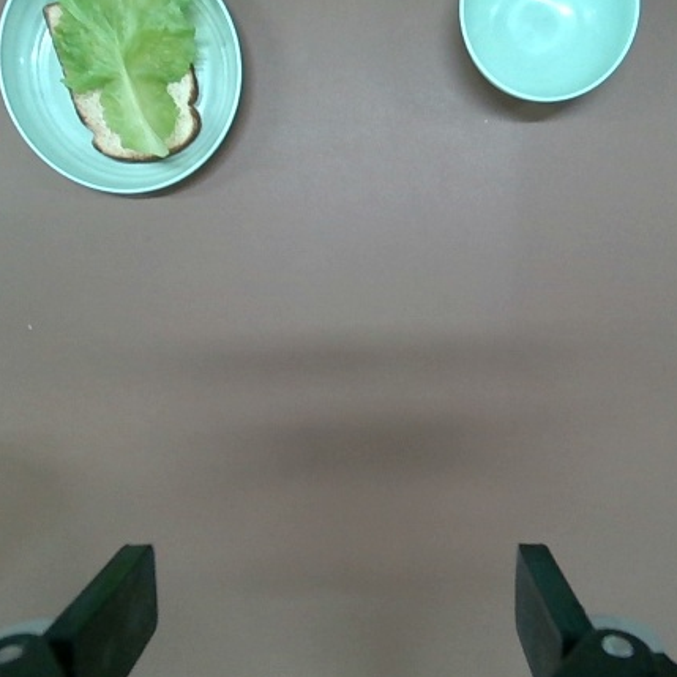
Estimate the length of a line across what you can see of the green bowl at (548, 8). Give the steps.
Physical size ≈ 13.1 cm
Opposite edges: (461, 22), (638, 22)
Size in pixels = 638 − 461 = 177 px
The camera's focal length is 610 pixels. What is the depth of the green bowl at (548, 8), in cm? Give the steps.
Depth = focal length × physical size / size in pixels = 610 × 13.1 / 177 = 45.1 cm
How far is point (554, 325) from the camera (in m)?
0.544
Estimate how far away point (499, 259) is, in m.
0.536
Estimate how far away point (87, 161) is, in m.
0.521
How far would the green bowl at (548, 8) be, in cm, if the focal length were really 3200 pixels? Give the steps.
Depth = focal length × physical size / size in pixels = 3200 × 13.1 / 177 = 236.8 cm
